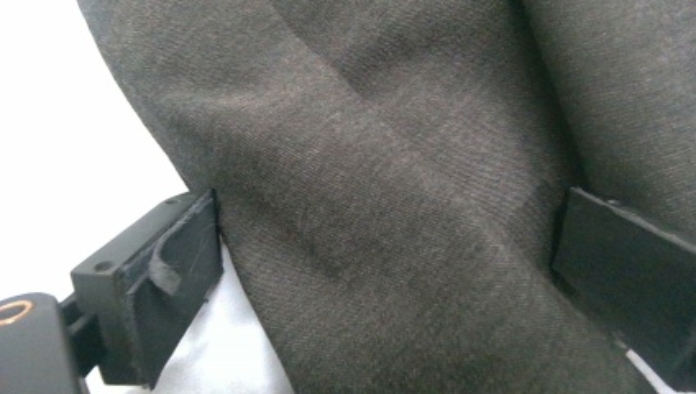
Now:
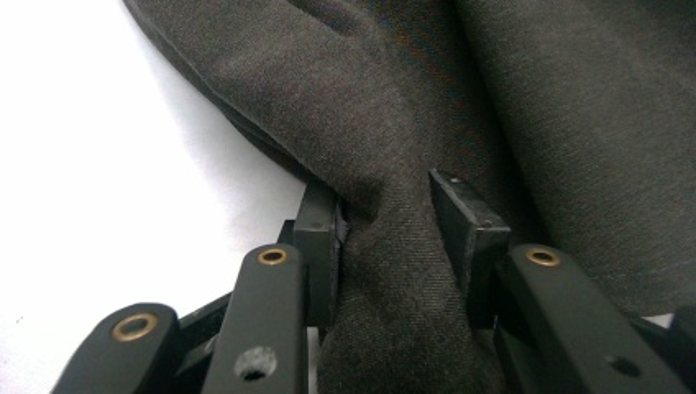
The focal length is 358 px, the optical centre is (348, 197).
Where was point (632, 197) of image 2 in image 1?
out of view
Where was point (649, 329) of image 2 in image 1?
on the gripper
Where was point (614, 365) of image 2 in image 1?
on the gripper
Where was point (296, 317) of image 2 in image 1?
on the gripper
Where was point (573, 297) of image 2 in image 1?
on the gripper
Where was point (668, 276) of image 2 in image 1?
out of view
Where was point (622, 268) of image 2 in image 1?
out of view
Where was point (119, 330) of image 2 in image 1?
on the gripper
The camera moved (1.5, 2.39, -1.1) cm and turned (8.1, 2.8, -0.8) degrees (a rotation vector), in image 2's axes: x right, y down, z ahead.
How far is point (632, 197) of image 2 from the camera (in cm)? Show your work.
In image 1: out of view, so can't triangulate
Depth by eye ≈ 9.2 cm
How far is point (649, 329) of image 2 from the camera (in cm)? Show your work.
In image 1: it moves with the camera, so can't triangulate
Depth by eye ≈ 6.2 cm
